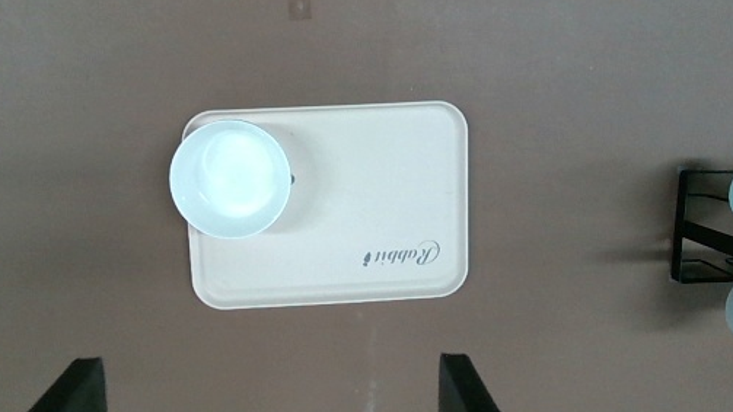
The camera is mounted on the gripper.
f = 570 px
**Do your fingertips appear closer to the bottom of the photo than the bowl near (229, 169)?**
Yes.

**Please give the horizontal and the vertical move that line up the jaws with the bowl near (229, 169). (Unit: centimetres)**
7.5 centimeters left, then 0.8 centimeters up.

